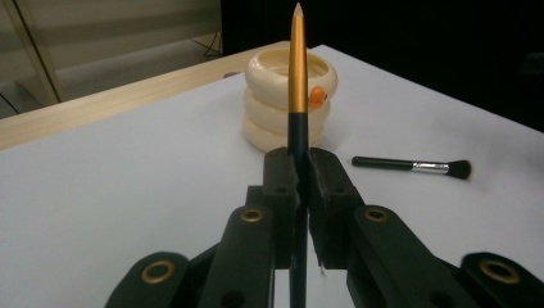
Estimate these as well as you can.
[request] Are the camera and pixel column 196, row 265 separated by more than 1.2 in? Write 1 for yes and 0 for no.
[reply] 1
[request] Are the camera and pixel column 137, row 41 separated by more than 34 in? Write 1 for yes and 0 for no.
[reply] 1
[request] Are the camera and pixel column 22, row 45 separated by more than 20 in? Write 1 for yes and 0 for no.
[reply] 1
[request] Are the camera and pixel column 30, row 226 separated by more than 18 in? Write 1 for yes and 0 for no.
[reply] 0
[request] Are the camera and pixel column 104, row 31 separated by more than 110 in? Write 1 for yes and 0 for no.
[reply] 0
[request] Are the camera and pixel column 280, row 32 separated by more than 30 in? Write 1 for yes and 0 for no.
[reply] 1
